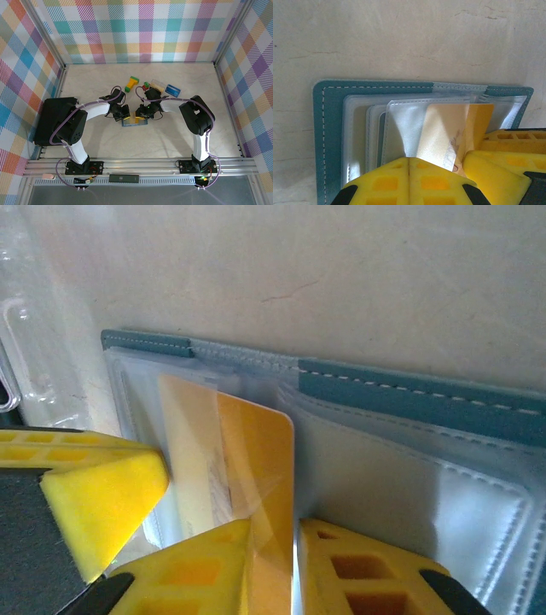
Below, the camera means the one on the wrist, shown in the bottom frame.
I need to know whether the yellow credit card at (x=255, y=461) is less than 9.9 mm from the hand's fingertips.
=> nope
